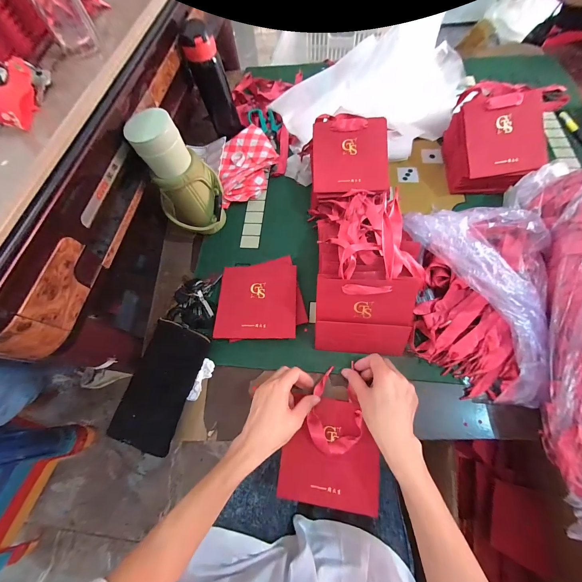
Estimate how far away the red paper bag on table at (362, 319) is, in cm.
39.1
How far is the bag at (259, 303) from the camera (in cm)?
47.1
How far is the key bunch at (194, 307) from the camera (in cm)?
47.3
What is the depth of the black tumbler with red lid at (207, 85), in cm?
54.8
